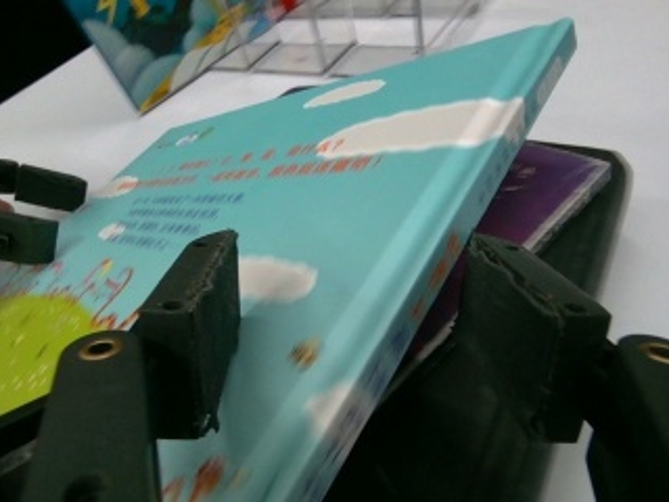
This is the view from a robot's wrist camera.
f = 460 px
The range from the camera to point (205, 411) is 74 millimetres.
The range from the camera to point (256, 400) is 82 millimetres.
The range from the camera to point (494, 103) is 129 millimetres.
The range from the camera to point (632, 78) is 266 millimetres.
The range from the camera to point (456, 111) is 139 millimetres.
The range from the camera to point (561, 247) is 151 millimetres.
